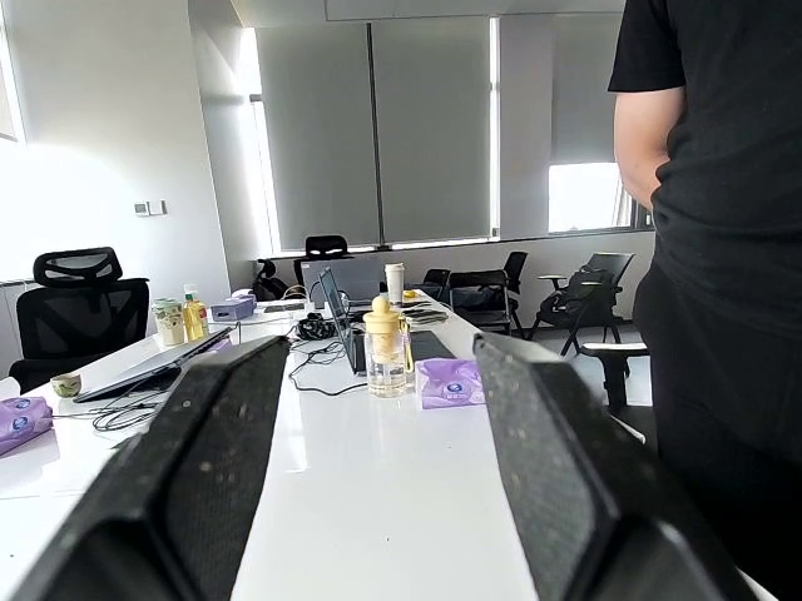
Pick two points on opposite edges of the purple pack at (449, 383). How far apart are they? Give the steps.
Physical size ≈ 7.9 cm
Opposite edges: (447, 360), (451, 406)
Size in pixels = √((451 - 447)² + (406 - 360)²) = 46 px
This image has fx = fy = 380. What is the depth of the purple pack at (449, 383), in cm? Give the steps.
Distance = focal length · physical size / size in pixels = 380 · 7.9 / 46 = 65.3 cm
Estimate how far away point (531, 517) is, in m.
0.071
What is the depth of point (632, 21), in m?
0.516
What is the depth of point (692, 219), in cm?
42.6
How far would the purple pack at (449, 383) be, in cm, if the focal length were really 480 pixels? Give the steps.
Distance = focal length · physical size / size in pixels = 480 · 7.9 / 46 = 82.4 cm
